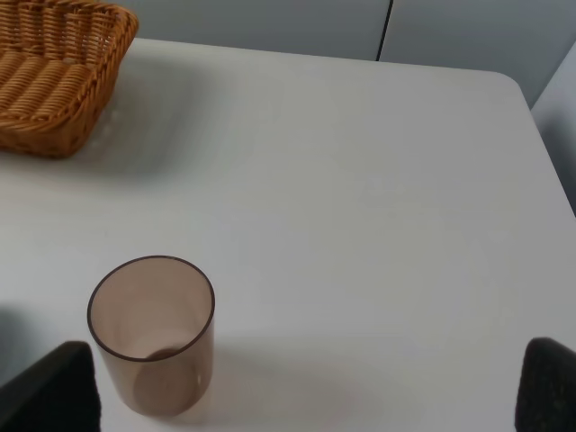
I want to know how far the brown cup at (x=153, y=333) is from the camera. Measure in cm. About 38.5 centimetres from the camera.
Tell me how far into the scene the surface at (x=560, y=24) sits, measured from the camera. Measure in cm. Approximately 71.3 centimetres.
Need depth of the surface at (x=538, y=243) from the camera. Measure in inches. It's about 19.4 inches away.
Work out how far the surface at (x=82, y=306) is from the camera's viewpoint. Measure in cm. Its depth is about 41.0 centimetres.
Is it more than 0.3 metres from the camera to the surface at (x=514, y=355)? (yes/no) yes
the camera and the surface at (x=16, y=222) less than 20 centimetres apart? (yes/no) no
